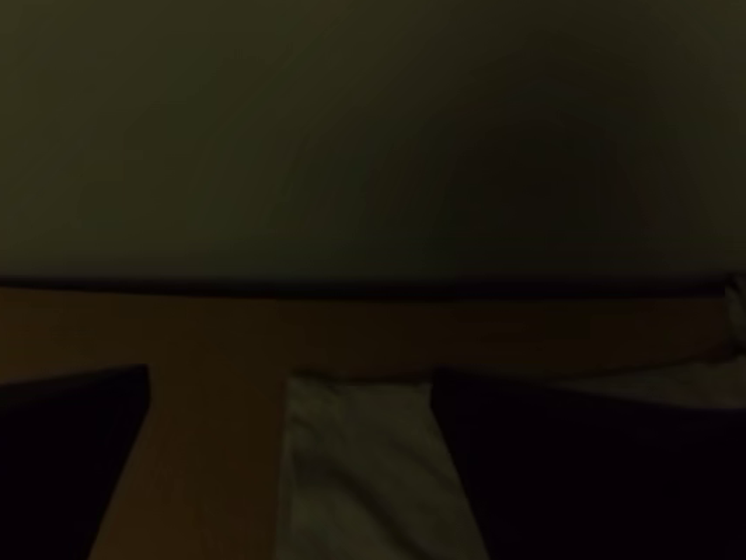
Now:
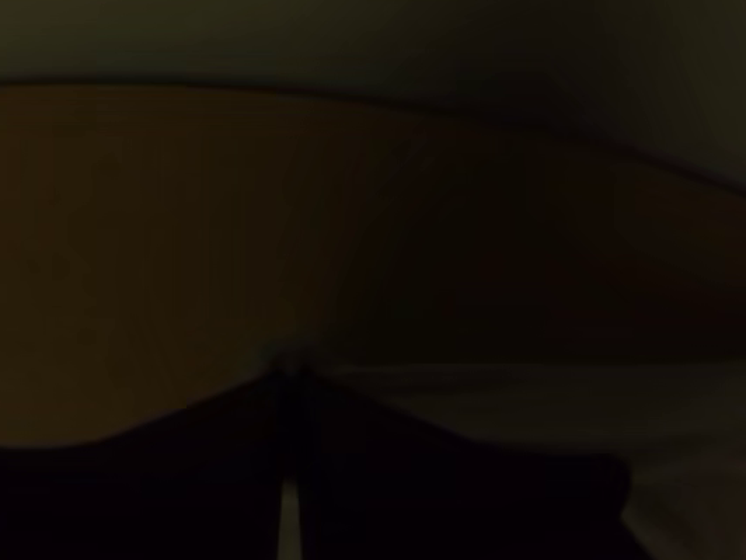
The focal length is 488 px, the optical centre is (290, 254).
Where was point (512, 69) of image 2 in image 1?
[440, 248]
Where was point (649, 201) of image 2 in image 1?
[590, 337]
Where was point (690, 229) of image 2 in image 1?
[637, 352]
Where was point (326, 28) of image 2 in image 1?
[269, 241]
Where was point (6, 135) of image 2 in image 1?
[20, 334]
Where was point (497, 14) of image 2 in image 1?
[414, 209]
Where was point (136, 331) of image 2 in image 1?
[129, 499]
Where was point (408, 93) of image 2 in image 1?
[352, 281]
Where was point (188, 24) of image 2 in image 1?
[157, 244]
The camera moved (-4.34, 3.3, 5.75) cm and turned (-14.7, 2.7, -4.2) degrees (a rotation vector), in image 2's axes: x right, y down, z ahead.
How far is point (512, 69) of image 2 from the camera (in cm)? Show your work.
Same point in image 1: (440, 248)
Lens distortion: too large to triangulate
Depth ≈ 25.4 cm
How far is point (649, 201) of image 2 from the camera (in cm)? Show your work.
Same point in image 1: (590, 337)
Lens distortion: too large to triangulate
Depth ≈ 26.7 cm
